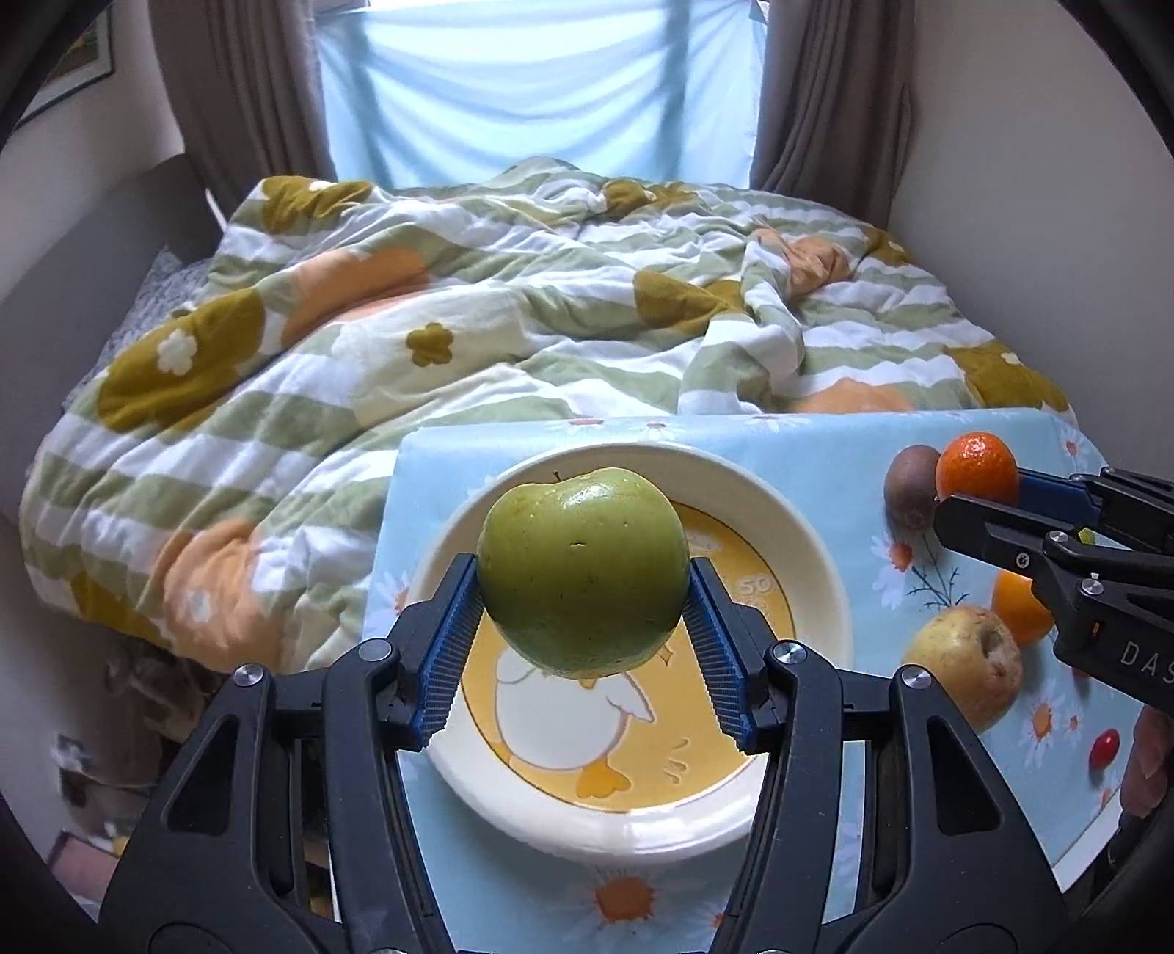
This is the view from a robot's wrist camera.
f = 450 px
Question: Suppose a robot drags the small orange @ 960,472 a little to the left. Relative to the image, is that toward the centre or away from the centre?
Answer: Toward the centre.

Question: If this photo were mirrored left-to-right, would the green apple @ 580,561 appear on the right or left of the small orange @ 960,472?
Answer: Right.

